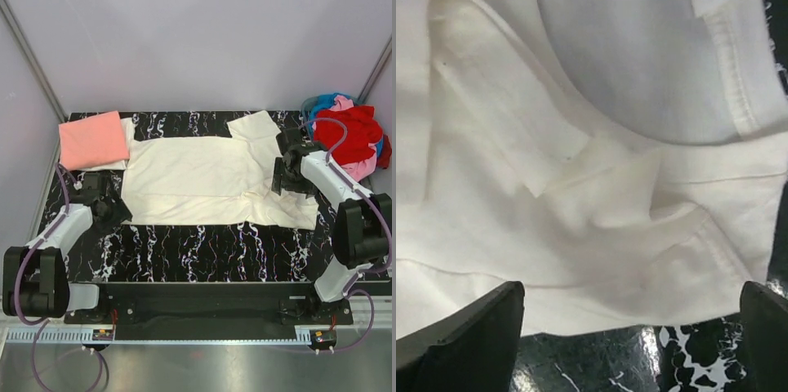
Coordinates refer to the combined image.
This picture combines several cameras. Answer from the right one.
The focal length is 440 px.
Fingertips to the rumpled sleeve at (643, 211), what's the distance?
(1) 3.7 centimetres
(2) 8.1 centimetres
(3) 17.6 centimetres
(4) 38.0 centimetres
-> 2
